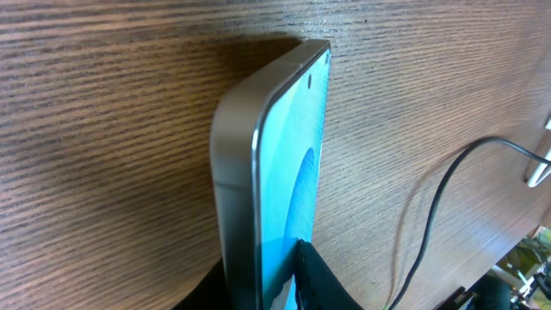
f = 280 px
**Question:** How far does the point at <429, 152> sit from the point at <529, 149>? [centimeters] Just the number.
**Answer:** 23.3

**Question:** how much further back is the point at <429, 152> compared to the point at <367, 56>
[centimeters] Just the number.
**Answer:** 6.9

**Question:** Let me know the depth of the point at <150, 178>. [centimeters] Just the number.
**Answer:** 8.9

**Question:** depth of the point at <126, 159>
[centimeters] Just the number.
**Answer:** 8.2

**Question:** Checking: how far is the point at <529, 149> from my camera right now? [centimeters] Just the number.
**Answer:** 31.9

